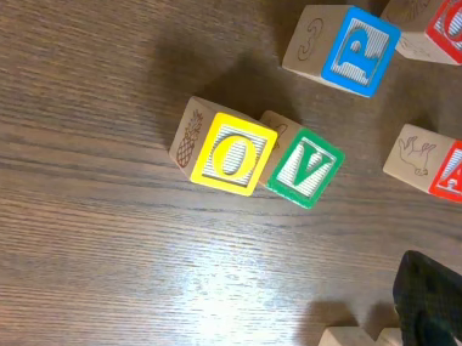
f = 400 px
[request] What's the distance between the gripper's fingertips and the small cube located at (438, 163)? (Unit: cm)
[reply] 16.9 centimetres
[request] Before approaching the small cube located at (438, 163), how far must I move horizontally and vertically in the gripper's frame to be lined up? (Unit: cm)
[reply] 13.3 centimetres to the right, 2.3 centimetres down
